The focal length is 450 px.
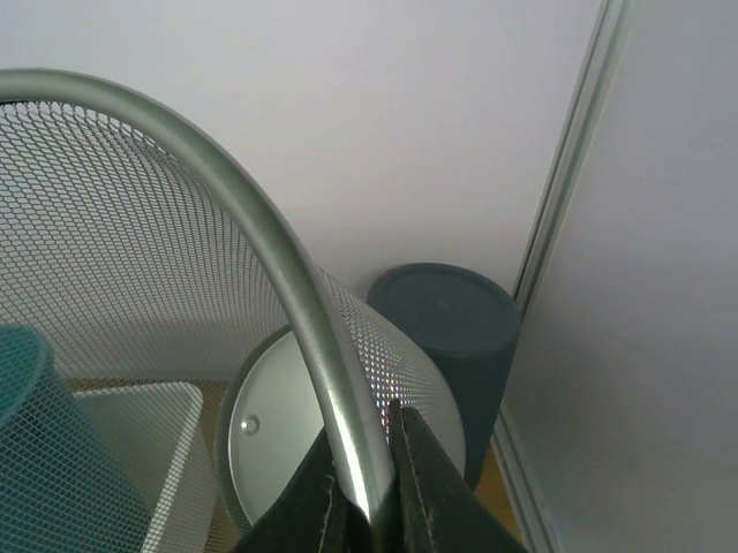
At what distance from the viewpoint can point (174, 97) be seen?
55.0 centimetres

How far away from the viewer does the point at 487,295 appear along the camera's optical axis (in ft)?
1.88

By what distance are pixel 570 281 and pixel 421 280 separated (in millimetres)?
217

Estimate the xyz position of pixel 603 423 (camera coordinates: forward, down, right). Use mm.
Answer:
(539, 175, 281)

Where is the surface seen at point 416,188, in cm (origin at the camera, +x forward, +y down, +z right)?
(63.9, -12.7, 6.5)

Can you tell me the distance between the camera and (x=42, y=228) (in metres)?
0.18

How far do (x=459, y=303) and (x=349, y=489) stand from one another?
0.50 m

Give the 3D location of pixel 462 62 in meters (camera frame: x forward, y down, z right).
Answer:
(0.552, -0.265, 0.113)

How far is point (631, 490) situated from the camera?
1.593 ft

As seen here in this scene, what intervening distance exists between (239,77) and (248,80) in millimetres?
11

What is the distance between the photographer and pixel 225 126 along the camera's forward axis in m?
0.57

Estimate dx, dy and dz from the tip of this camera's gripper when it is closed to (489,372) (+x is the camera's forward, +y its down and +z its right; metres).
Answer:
(0.403, 0.072, 0.131)

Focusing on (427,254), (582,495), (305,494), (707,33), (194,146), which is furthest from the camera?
(427,254)

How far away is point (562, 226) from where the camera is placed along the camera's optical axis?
0.66 m

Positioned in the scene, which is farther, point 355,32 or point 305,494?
point 355,32

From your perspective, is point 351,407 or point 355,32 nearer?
point 351,407

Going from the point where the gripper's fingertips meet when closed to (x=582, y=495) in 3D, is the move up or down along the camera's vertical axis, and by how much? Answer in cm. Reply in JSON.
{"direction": "down", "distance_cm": 24.6}

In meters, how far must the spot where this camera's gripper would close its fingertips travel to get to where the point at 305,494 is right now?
0.03

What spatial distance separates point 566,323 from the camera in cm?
63.1

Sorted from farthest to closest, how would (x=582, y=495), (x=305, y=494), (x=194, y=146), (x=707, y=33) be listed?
(x=582, y=495) → (x=707, y=33) → (x=194, y=146) → (x=305, y=494)

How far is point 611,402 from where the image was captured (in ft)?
1.73

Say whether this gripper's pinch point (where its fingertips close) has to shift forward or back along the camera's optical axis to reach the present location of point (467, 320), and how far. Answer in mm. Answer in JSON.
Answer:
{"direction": "forward", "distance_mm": 430}

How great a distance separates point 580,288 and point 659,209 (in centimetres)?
16.3

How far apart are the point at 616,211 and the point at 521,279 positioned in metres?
0.22

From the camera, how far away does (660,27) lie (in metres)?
0.48

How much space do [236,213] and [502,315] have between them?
498mm
